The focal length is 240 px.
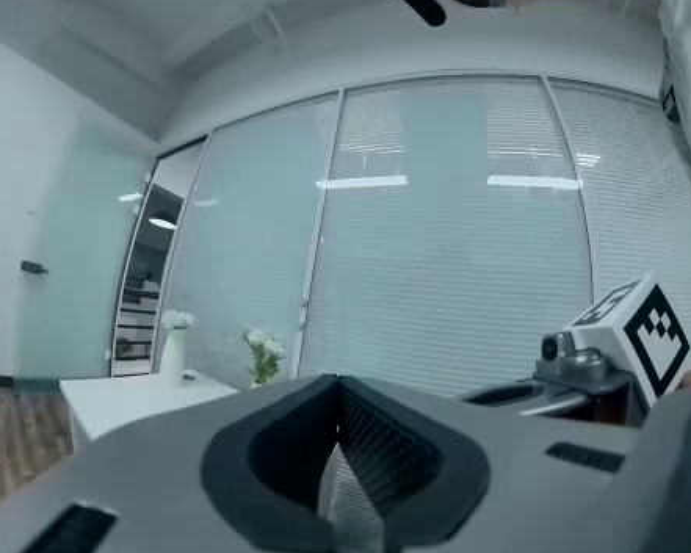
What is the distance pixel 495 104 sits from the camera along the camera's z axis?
33.57 inches

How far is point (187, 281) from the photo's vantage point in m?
1.276

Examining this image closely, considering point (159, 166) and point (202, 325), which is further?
point (159, 166)

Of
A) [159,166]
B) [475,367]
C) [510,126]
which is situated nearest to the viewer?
[475,367]

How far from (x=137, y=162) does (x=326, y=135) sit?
204.4cm

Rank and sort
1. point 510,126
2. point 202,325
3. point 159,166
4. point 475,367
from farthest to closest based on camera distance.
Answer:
point 159,166, point 202,325, point 510,126, point 475,367

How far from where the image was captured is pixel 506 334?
0.711 metres

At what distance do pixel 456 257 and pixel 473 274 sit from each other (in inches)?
3.45

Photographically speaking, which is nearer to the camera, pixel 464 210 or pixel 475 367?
pixel 475 367

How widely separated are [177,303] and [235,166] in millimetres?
944

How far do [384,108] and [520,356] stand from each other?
125.9cm

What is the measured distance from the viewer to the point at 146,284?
209.2cm

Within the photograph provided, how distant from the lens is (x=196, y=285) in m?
1.237

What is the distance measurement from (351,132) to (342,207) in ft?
1.445

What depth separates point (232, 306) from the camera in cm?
111.4

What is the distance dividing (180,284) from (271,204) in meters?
0.795

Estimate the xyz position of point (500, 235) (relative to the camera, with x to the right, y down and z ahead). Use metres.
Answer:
(0.571, -0.146, 0.774)

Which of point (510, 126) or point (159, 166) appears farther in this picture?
point (159, 166)

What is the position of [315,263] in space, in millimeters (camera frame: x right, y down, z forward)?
(-128, -54, 1000)

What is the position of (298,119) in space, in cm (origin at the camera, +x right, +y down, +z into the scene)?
(-27.8, -94.5, 123.3)

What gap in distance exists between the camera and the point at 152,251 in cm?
210.8

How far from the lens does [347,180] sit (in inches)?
40.62

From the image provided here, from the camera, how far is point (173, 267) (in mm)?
1361
